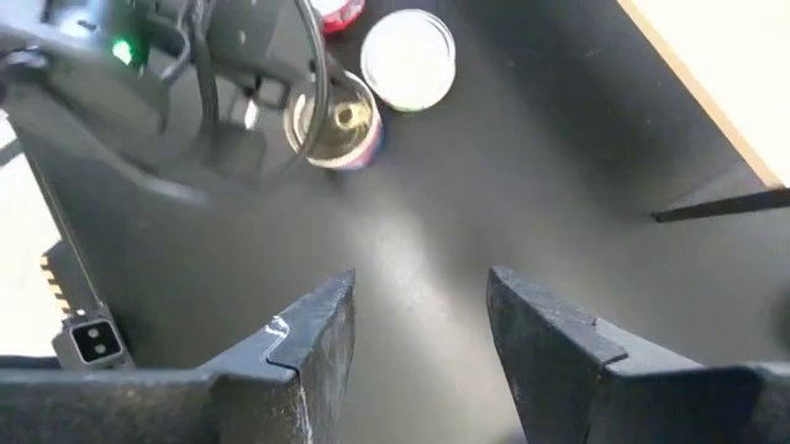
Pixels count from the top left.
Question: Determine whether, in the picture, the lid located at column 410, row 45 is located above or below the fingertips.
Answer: Above

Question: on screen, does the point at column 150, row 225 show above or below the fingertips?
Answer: Above

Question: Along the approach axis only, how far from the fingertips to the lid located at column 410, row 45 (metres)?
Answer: Roughly 0.301 metres

